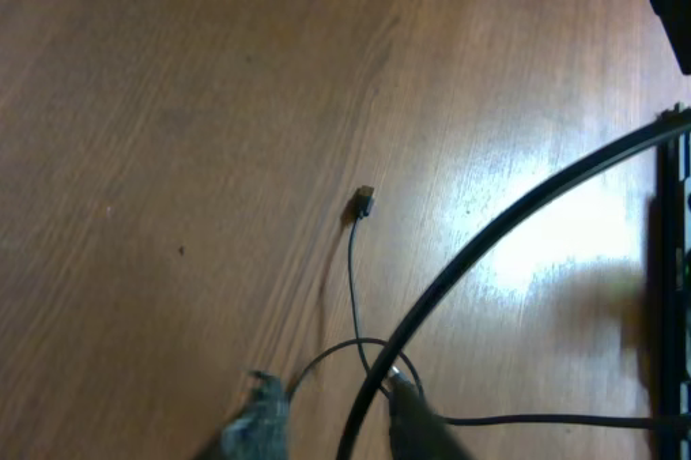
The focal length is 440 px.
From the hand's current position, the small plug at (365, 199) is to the right.
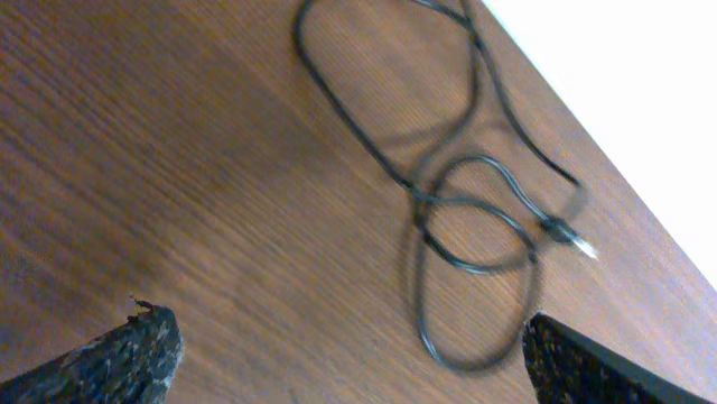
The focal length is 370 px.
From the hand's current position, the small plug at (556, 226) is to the right.
